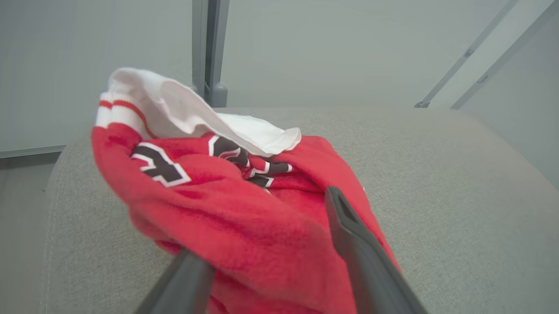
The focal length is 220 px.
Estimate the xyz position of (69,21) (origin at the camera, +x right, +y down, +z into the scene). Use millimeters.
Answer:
(-356, -233, 347)

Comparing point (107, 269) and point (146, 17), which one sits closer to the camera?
point (107, 269)

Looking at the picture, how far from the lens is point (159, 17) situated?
1.320 feet

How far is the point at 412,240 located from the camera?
23.2 centimetres

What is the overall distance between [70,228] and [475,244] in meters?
0.42

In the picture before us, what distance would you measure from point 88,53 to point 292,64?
18.15 inches

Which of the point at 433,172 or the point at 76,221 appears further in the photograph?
the point at 433,172

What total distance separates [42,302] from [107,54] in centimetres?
45.2

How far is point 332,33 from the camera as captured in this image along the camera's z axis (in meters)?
0.56

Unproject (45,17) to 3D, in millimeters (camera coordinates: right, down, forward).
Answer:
(-382, -232, 327)

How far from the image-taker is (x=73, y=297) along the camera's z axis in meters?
0.14

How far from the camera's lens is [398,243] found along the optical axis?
0.22m

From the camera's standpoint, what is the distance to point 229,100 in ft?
2.07

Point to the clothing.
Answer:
(219, 205)

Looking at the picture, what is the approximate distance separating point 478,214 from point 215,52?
0.58m

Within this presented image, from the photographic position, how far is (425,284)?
203mm

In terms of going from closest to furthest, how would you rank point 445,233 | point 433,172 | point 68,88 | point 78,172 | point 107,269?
point 107,269, point 78,172, point 445,233, point 433,172, point 68,88

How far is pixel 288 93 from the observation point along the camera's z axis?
680 mm
